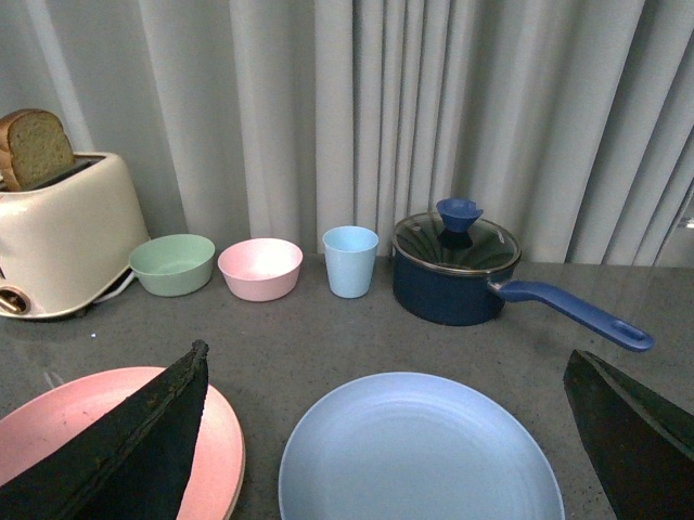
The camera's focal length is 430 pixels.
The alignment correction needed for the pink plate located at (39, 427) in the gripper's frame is 0.280 m to the left and 0.243 m down.
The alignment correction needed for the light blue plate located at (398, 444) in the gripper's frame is 0.038 m to the right and 0.268 m down.
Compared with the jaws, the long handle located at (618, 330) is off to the right.
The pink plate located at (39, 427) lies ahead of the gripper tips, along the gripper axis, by 0.178 m.
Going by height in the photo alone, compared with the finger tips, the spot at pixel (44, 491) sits lower.
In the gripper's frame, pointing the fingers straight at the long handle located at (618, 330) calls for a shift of 0.250 m to the right and 0.189 m down.
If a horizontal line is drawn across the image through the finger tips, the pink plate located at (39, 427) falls below it.
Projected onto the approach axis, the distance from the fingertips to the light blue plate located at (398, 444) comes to 0.182 m.
